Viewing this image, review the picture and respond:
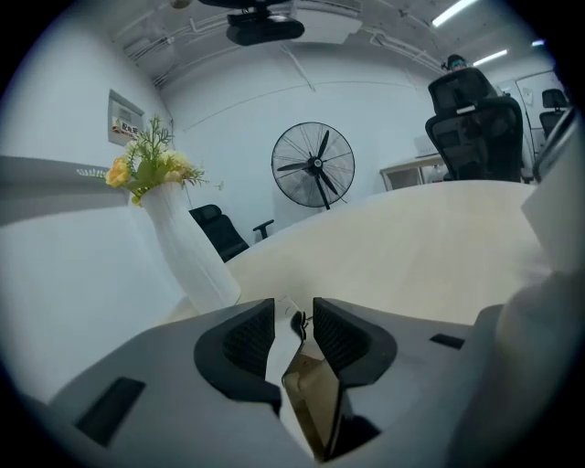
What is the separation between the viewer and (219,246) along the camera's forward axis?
118.4 centimetres

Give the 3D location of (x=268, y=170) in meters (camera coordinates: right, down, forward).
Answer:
(-0.269, -0.689, 1.468)

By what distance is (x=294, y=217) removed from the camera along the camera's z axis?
5.318 feet

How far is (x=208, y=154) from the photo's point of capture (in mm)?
1310

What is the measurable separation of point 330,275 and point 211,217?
140.5 centimetres

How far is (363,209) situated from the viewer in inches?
17.22

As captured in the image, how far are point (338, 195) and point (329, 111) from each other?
3.921 ft

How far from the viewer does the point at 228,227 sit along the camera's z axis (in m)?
1.41

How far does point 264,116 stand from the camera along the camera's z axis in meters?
1.33

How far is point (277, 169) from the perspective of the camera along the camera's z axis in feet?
3.86

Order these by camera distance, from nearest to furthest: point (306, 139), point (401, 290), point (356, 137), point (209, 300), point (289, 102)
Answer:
point (401, 290) < point (209, 300) < point (306, 139) < point (289, 102) < point (356, 137)

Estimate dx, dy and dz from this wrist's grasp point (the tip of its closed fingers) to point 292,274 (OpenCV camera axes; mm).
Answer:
(-8, 29, 147)

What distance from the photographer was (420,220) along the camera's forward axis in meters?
0.22

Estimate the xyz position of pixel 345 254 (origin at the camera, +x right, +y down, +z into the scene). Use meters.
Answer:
(0.098, 0.042, 0.241)

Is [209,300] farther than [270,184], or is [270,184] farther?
[270,184]

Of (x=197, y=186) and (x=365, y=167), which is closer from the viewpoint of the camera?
(x=197, y=186)

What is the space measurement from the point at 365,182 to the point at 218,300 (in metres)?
2.01

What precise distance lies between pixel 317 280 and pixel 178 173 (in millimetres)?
297

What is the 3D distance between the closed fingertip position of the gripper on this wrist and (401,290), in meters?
0.11

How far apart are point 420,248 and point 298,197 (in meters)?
1.19

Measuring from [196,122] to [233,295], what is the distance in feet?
6.55

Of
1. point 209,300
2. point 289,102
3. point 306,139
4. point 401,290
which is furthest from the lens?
point 289,102

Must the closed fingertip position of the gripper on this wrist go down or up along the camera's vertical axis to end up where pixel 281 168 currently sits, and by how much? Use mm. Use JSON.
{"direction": "up", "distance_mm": 624}

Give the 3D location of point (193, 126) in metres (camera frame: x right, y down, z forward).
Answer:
(-1.177, -1.253, 1.195)

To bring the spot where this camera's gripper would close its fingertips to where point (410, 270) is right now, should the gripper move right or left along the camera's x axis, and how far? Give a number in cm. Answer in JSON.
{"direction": "right", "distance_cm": 13.8}

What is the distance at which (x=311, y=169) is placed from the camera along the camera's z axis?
4.063 ft

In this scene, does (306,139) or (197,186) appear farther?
(197,186)
